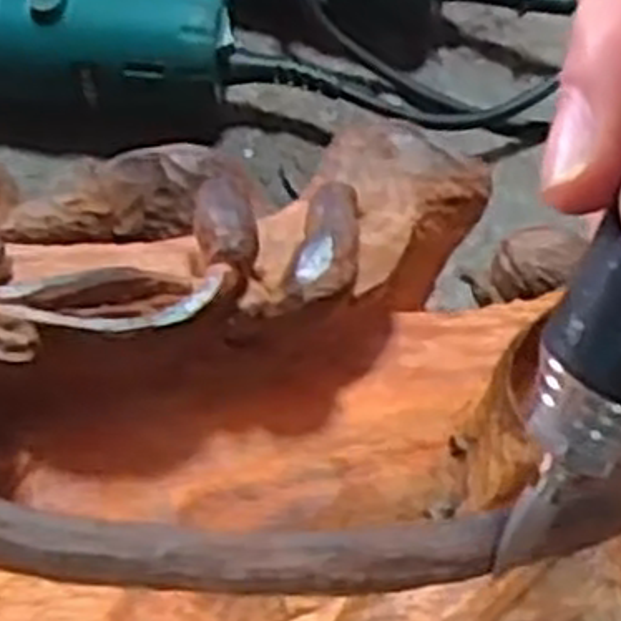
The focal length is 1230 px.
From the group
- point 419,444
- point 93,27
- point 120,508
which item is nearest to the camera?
point 120,508

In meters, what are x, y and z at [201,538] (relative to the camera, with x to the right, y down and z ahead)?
(-0.013, 0.028, 0.150)

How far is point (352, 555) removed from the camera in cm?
15.6

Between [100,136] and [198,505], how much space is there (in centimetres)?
34.5

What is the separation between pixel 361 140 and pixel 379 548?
0.309 ft

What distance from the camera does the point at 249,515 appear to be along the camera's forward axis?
19.1 cm

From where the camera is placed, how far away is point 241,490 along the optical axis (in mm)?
192

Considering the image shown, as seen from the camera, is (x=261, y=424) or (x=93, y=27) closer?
(x=261, y=424)

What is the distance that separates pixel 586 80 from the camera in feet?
0.45

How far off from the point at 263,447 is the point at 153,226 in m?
0.10

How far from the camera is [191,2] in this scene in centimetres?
47.5

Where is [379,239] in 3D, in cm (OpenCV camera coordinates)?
(1.2, -1.2, 21.5)

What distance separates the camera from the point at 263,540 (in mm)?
153

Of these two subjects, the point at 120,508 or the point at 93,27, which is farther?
the point at 93,27

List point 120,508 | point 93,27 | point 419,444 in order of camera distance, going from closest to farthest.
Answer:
point 120,508 < point 419,444 < point 93,27

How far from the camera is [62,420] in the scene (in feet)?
0.60

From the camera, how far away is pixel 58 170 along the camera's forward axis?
0.50 m

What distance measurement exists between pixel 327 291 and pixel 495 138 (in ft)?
1.18

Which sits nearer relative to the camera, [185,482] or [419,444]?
[185,482]

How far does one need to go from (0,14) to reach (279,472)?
340 mm

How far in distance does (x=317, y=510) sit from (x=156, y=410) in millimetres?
30

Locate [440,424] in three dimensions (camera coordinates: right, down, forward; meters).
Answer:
(0.022, 0.019, 0.214)

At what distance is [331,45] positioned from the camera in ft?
1.76
